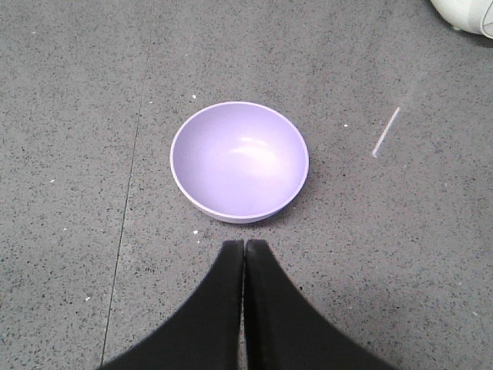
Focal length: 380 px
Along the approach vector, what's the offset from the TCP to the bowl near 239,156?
Roughly 29.3 centimetres ahead of the tips.
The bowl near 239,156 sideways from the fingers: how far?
Maybe 0.4 centimetres to the left.
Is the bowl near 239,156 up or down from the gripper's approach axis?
Shift down.
